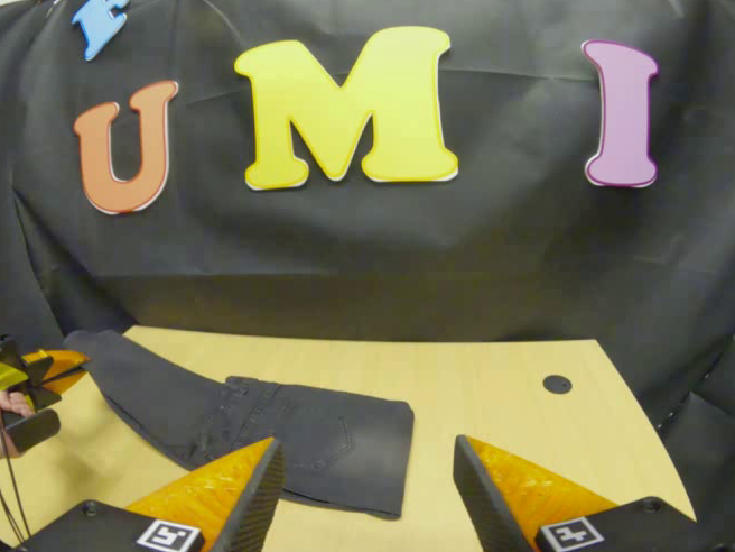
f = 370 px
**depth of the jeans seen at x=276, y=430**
47.0 centimetres

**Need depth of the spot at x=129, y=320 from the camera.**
85.2 centimetres

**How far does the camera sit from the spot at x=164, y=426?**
47.1 centimetres

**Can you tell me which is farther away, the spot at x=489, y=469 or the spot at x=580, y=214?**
The spot at x=580, y=214

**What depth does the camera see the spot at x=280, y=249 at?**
66.4 centimetres

